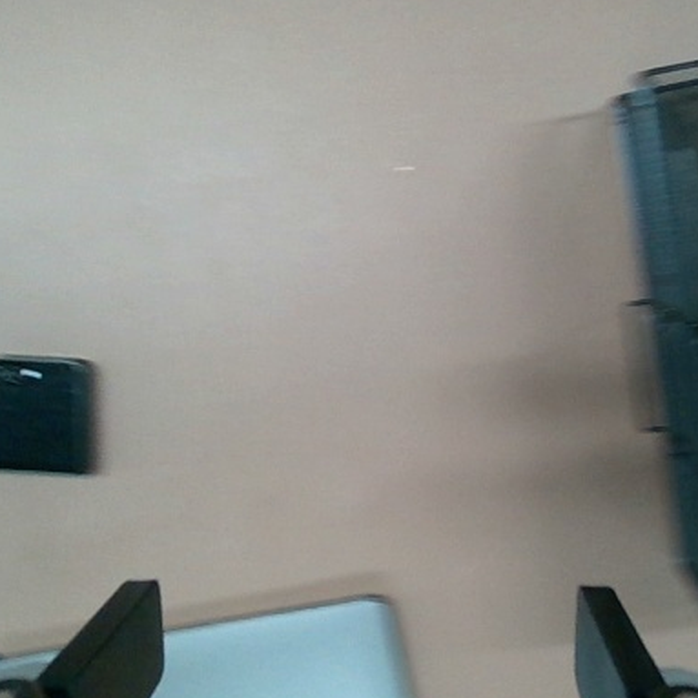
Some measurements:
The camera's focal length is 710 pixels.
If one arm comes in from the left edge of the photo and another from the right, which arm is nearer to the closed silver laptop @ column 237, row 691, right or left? Left
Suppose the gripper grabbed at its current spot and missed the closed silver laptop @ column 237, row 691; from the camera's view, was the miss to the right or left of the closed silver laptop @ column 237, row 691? Right
